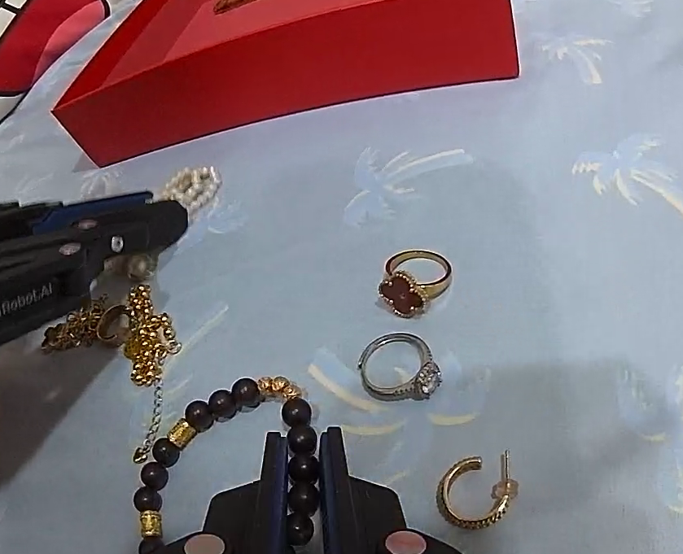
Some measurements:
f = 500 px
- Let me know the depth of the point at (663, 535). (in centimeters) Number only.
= 8.8
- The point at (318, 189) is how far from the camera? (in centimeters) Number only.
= 19.6
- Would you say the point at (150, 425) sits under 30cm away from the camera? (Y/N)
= Y
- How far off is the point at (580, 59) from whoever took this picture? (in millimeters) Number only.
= 206
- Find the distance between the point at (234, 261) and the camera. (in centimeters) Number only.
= 18.5
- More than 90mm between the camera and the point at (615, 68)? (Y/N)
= Y
